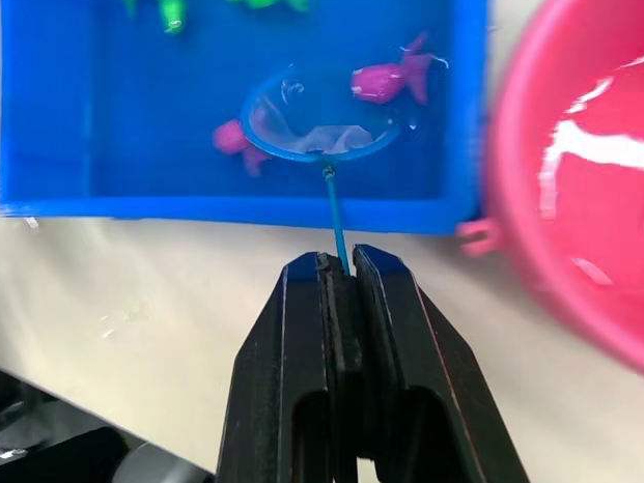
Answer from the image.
Comparing the surface at (596, 204) and the surface at (387, 277), the smaller distance from the camera belongs to the surface at (387, 277).
The surface at (635, 172) has a depth from the camera of 0.15 m.
The surface at (636, 179) has a depth from the camera of 0.15 m.
Measured from the camera, the closer of the surface at (292, 157) and the surface at (134, 291) is the surface at (292, 157).
The range from the camera to the surface at (65, 316) is 0.34 m.
Measured in 3D, the distance from the surface at (65, 316) to the surface at (596, 204) is 0.38 m.
